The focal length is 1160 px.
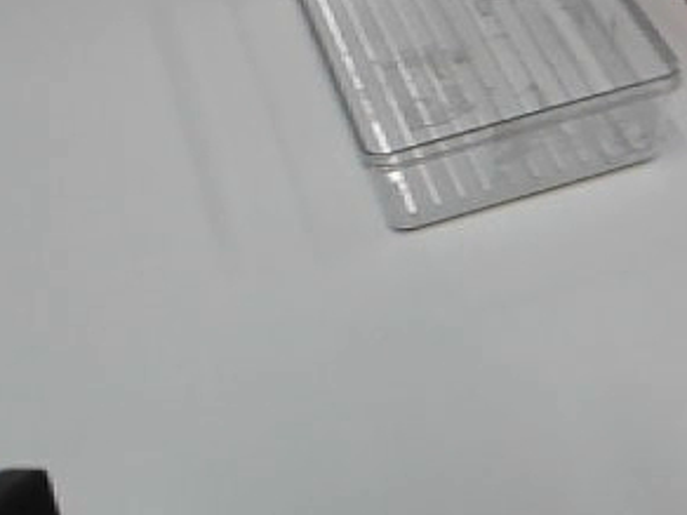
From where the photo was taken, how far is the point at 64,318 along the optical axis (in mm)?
469

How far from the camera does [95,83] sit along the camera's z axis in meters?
0.56

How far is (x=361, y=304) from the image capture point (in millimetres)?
452

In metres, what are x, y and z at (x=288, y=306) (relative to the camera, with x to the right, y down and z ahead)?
(-0.021, 0.019, 0.457)

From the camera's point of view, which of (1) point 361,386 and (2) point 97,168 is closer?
(1) point 361,386

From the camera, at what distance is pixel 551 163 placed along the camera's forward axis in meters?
0.47

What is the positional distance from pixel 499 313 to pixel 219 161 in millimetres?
148

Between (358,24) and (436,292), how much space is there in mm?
170

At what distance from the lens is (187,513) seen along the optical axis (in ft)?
1.33

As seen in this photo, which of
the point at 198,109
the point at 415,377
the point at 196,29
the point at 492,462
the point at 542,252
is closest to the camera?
the point at 492,462

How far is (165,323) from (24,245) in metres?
0.08

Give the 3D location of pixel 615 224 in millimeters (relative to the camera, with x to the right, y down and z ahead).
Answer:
(110, -13, 460)

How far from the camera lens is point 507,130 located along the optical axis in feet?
1.44

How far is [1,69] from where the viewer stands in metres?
0.57

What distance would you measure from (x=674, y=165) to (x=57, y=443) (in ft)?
0.87

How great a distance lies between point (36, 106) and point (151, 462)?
0.669 ft

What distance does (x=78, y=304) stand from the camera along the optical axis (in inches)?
18.59

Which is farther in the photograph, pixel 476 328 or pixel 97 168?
pixel 97 168

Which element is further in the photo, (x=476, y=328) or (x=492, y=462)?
(x=476, y=328)

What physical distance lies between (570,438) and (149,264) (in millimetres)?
186

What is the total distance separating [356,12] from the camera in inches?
22.34

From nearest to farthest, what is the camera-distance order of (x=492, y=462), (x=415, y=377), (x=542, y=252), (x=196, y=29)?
(x=492, y=462) → (x=415, y=377) → (x=542, y=252) → (x=196, y=29)

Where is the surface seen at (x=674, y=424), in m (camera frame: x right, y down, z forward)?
(0.115, 0.059, 0.398)
